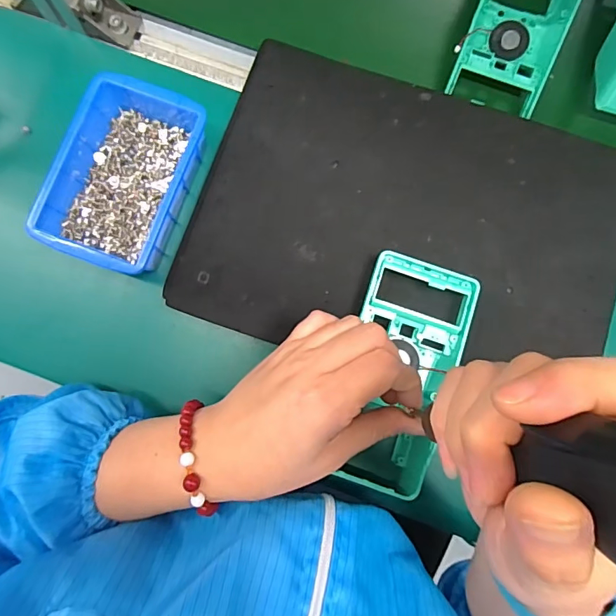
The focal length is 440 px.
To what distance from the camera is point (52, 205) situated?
1.091 feet

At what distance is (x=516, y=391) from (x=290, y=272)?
9.32 inches

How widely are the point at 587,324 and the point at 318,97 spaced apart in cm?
28.7

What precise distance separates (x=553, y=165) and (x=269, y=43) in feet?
0.884

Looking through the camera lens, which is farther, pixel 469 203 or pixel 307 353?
pixel 469 203

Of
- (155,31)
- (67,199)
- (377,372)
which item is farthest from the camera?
(155,31)

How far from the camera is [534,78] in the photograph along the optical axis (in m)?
0.392

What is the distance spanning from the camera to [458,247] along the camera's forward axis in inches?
14.28

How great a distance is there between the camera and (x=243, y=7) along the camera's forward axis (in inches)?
21.65

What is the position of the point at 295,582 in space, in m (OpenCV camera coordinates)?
(-0.008, 0.143, 0.246)

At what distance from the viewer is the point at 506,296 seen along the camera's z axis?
0.363 meters

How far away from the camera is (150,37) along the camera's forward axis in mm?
383

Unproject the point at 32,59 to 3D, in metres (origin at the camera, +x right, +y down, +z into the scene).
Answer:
(-0.264, -0.239, 0.381)

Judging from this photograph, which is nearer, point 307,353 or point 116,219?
point 307,353

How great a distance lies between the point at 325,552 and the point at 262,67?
0.366 metres

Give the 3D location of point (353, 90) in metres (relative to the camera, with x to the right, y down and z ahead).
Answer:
(0.038, -0.187, 0.361)

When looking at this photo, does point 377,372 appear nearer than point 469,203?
Yes

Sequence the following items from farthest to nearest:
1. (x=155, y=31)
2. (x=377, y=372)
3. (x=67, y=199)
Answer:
(x=155, y=31) > (x=67, y=199) > (x=377, y=372)

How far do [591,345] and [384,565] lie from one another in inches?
9.11

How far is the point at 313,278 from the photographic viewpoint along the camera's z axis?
1.166 feet

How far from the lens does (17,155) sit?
379 millimetres

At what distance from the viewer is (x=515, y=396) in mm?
137

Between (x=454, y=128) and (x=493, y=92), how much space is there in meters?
0.081
